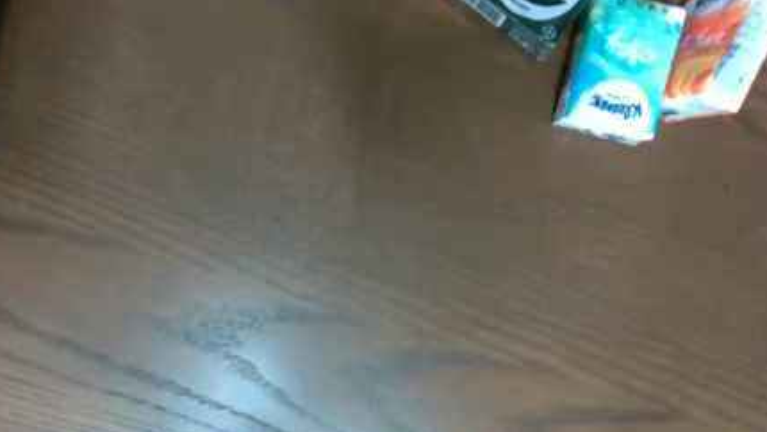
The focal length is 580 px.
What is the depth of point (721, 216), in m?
0.365
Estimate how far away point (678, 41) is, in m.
0.329
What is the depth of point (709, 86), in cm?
29.9
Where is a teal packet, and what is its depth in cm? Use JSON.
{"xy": [623, 52], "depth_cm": 31.4}
